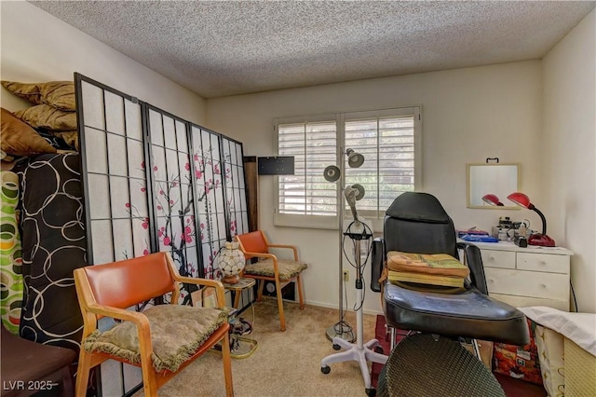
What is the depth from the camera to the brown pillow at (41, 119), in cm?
164.2
